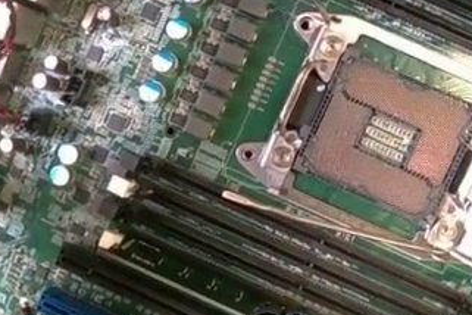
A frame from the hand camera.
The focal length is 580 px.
How wide is the processor socket where the fingers would close on it?
2.3 inches
What depth does the camera see the processor socket at?
8.9 inches
